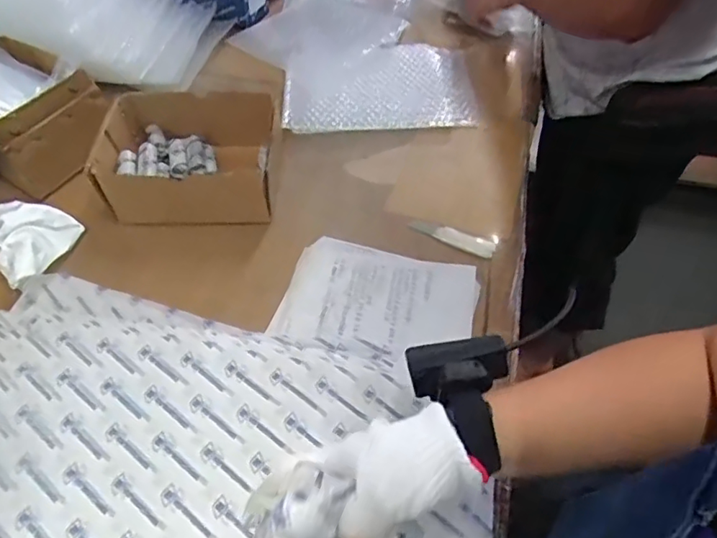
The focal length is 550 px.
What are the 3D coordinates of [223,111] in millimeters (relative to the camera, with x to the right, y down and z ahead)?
(-182, -212, 735)

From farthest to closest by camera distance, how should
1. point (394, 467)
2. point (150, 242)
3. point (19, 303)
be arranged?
point (150, 242) > point (19, 303) > point (394, 467)

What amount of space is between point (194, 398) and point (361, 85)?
520 millimetres

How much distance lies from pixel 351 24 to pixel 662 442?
0.864 m

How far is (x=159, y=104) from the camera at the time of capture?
2.404 ft

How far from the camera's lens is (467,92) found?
0.867 m

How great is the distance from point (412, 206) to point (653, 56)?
0.354m

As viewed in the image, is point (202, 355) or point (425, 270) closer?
point (202, 355)

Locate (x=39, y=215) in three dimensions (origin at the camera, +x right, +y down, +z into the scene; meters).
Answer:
(-0.391, -0.066, 0.668)

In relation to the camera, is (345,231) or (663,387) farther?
(345,231)

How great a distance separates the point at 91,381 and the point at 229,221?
0.251m

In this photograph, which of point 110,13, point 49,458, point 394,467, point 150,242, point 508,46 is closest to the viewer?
point 394,467

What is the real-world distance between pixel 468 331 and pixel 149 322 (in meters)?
0.352

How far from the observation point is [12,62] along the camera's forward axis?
736 mm

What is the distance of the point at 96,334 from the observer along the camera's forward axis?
567 mm

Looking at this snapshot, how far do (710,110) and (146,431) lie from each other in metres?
0.804

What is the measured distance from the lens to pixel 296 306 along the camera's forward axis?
0.614m

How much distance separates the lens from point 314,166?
2.427 feet

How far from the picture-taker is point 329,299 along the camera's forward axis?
24.61 inches

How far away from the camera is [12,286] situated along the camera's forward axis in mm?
616

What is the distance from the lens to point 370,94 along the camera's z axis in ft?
2.658

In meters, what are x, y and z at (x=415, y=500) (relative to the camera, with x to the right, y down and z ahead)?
(0.034, 0.137, 0.322)

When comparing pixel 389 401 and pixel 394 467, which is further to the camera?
pixel 389 401
